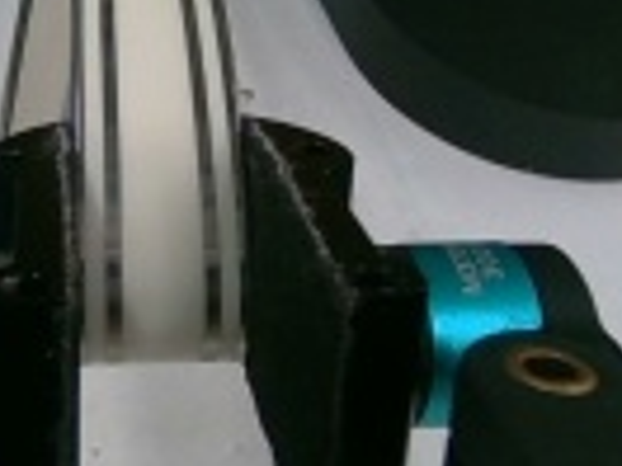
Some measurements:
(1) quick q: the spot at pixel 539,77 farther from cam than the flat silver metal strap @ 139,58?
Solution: yes
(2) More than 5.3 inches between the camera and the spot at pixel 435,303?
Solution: no
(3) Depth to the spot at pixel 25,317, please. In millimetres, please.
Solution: 67
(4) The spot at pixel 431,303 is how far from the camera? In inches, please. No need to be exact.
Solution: 3
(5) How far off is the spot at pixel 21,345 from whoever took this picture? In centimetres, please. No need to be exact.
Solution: 7
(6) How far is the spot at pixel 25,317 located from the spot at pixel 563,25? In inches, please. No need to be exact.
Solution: 14
